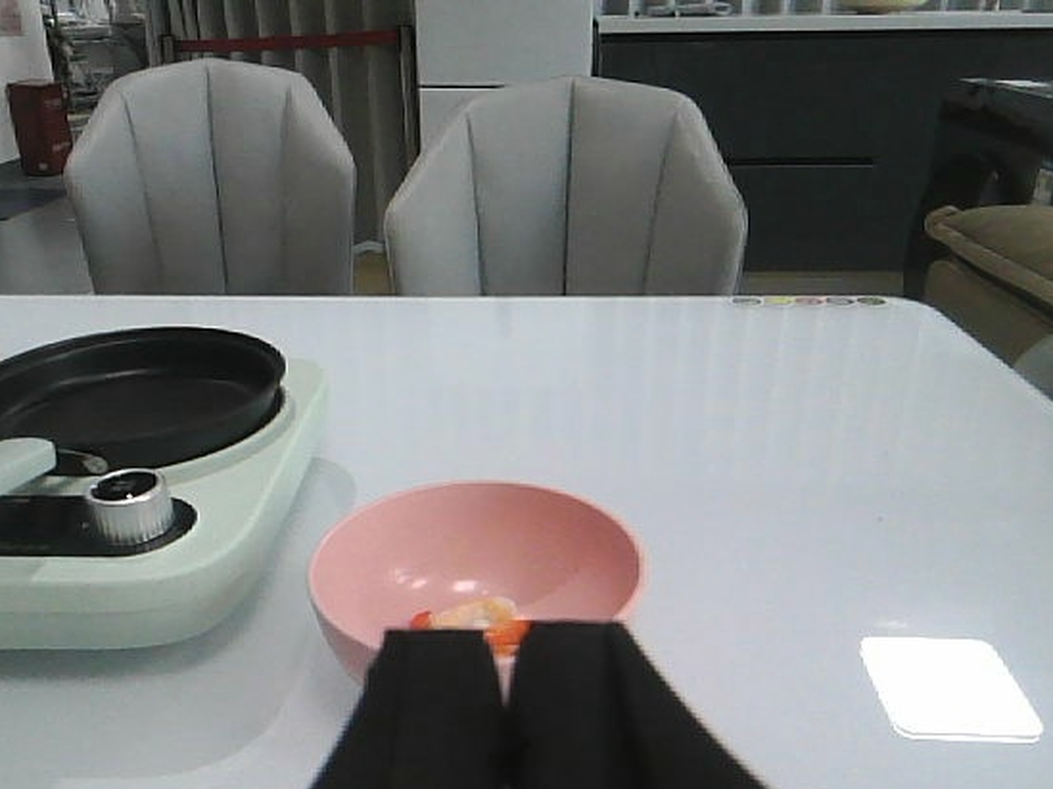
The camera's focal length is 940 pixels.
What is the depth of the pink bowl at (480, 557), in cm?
38.4
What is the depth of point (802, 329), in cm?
80.2
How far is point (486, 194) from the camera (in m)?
1.320
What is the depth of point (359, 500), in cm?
53.9
